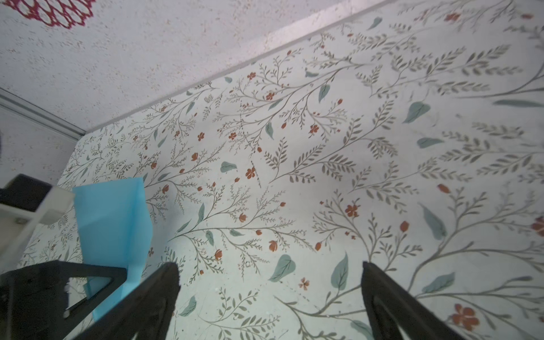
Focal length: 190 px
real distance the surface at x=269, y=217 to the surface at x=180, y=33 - 15.5 in
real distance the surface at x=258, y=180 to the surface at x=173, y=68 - 14.5 in
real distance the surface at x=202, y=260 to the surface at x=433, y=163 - 11.4 in
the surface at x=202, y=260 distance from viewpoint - 10.0 in
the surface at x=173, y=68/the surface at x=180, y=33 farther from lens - the surface at x=173, y=68
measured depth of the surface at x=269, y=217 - 9.5 in
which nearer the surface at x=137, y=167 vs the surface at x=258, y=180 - the surface at x=258, y=180
